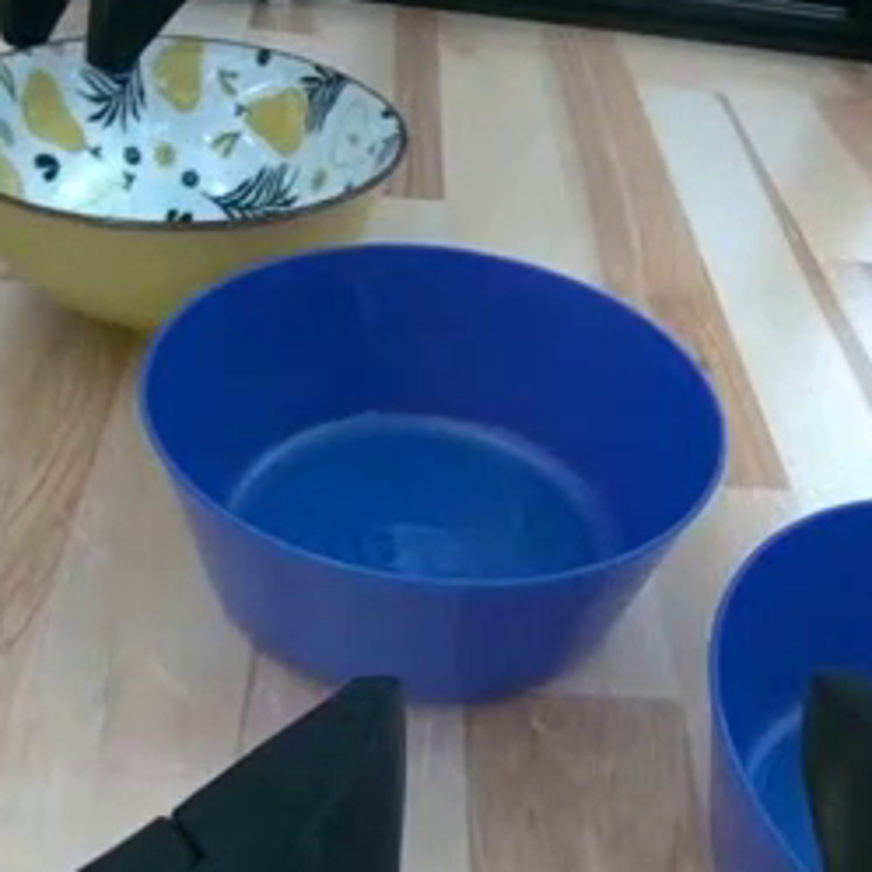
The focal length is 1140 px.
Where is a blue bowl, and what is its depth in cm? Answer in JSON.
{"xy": [439, 428], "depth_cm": 29.7}
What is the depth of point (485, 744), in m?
0.231
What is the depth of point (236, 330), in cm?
26.1
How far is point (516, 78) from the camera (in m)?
0.517
